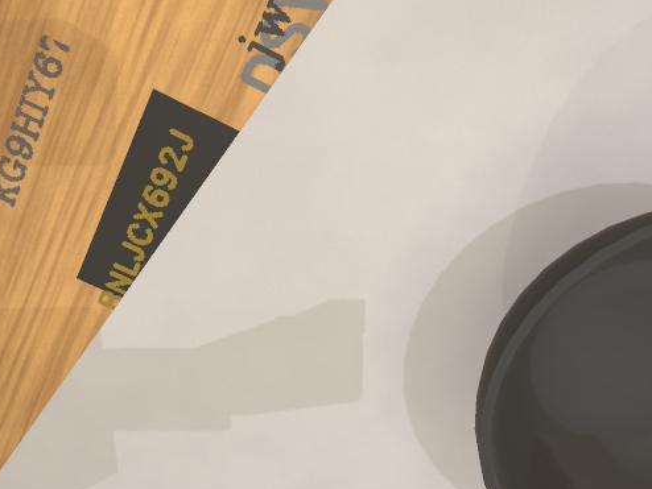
Query: How far off is the surface at [222, 338] from the bowl near [613, 369]?
Result: approximately 131mm
Query: The surface at [573, 398] or the surface at [520, 74]: which one is nearer the camera?
Result: the surface at [520, 74]
Query: Along the viewing direction, how far away is the surface at [553, 169]?
Result: approximately 169mm
